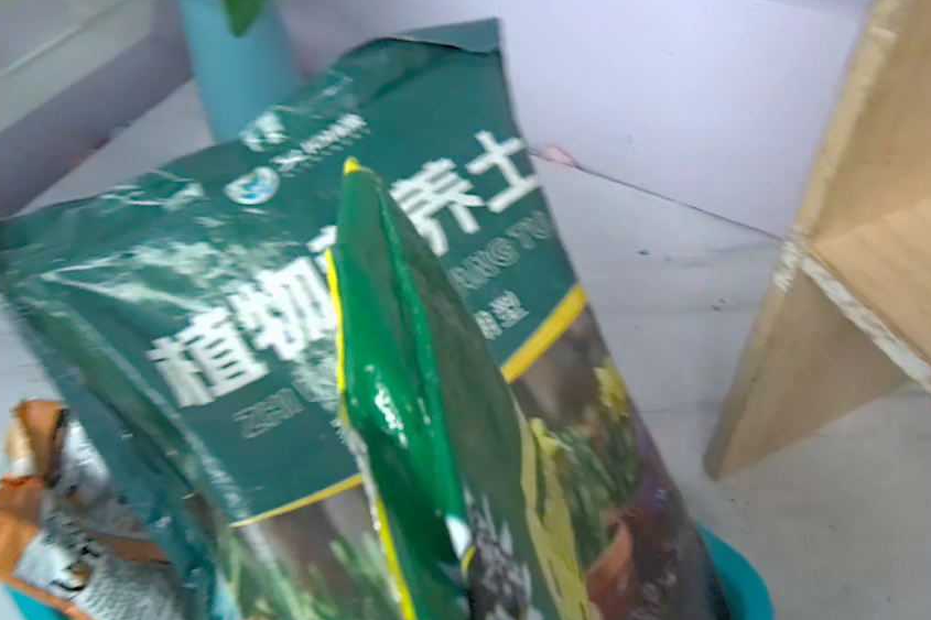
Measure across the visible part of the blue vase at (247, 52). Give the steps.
Physical span: about 7.8 cm
Edges: (194, 69), (287, 40)
Apparent span = sqrt((287 - 194)^2 + (69 - 40)^2) = 97 px
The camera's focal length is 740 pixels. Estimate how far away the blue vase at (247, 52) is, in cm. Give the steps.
Depth = focal length * physical span / apparent span = 740 * 7.8 / 97 = 59.5 cm
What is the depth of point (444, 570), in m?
0.092
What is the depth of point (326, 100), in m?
0.314
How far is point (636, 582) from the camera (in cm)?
30.1
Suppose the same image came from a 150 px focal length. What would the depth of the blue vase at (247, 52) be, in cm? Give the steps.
Depth = focal length * physical span / apparent span = 150 * 7.8 / 97 = 12.1 cm
